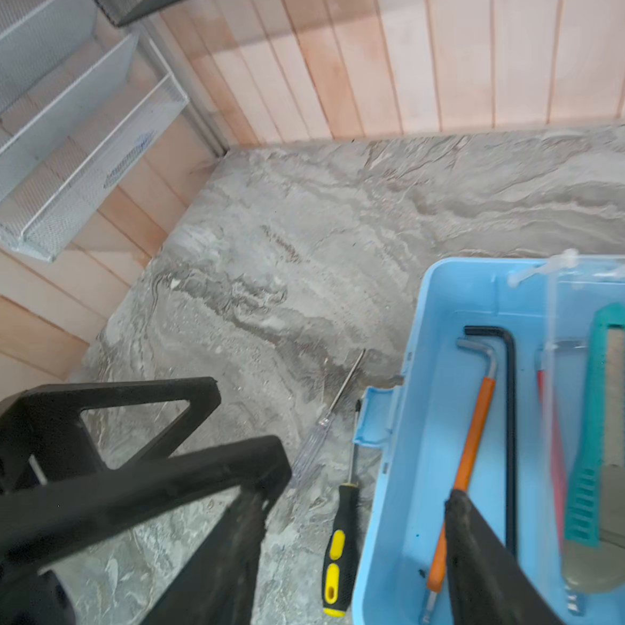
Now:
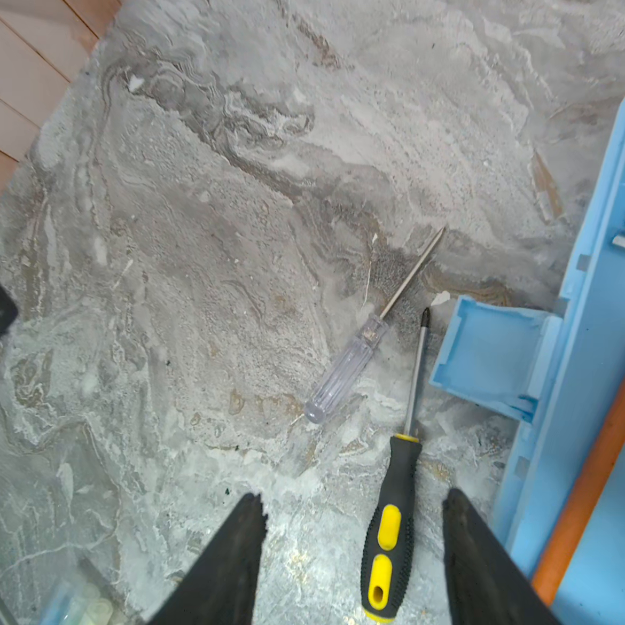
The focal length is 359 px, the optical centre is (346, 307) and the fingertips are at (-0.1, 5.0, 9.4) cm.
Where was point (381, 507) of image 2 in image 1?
[333, 534]
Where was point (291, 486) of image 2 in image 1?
[277, 540]
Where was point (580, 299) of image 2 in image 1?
[408, 375]
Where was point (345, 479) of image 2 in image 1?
[313, 526]
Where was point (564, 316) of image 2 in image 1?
[403, 385]
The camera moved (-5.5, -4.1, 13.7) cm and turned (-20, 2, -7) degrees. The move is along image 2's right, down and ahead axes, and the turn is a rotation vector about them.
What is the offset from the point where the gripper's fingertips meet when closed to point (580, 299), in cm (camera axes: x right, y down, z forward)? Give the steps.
Same point in image 1: (408, 375)
Lens distortion: small
Corrected for the turn = (408, 375) rotated by (20, -2, 7) degrees = (394, 255)
Shift in x = 394 − 580 = -186 px
Pixels from centre = 394 − 346 = 48 px
Depth = (focal length × move right − pixels from centre × move ahead) / shift = (359 × (-5.5) − 48 × 13.7) / (-186) = (-1974.5 − 657.6) / (-186) = -2632.1 / (-186) = 14.2 cm
Right of the camera = (x − centre x) × depth / focal length = (580 − 346) × 14.2 / 359 = 9.3 cm
Down from the camera = (y − centre y) × depth / focal length = (299 − 307) × 14.2 / 359 = -0.3 cm
Offset = (right, down, depth) − fingertips = (9.3, -0.3, 14.2) − (-0.1, 5.0, 9.4) = (9.4, -5.3, 4.8) cm
Would the fingertips close on that exact spot? no
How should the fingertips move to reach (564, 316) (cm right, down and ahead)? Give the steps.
Same point in image 1: (403, 385)
Lens distortion: small
Corrected for the turn = (403, 385) rotated by (20, -2, 7) degrees = (387, 264)
Shift in x = 387 − 564 = -177 px
Pixels from centre = 387 − 346 = 41 px
Depth = (focal length × move right − pixels from centre × move ahead) / shift = (359 × (-5.5) − 41 × 13.7) / (-177) = (-1974.5 − 561.7) / (-177) = -2536.2 / (-177) = 14.3 cm
Right of the camera = (x − centre x) × depth / focal length = (564 − 346) × 14.3 / 359 = 8.7 cm
Down from the camera = (y − centre y) × depth / focal length = (316 − 307) × 14.3 / 359 = 0.4 cm
Offset = (right, down, depth) − fingertips = (8.7, 0.4, 14.3) − (-0.1, 5.0, 9.4) = (8.8, -4.6, 4.9) cm
Would the fingertips close on that exact spot? no
